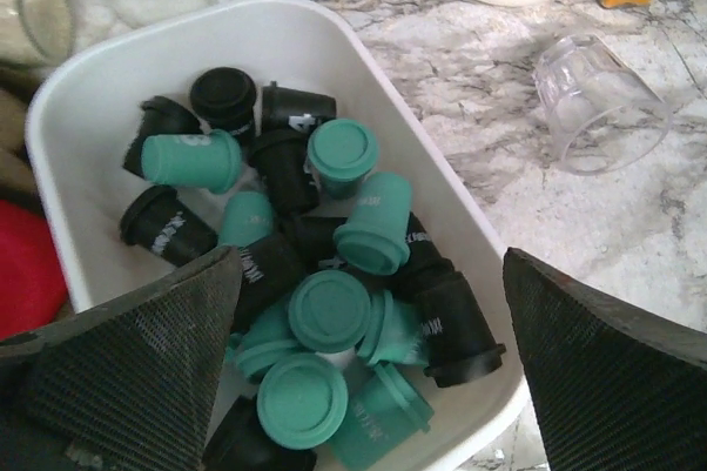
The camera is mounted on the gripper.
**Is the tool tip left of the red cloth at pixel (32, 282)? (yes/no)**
No

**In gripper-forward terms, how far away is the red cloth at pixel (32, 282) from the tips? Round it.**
1 inch

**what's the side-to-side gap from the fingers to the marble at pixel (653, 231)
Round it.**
Right: 7 inches

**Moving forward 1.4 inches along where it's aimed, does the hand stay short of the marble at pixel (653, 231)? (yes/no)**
Yes

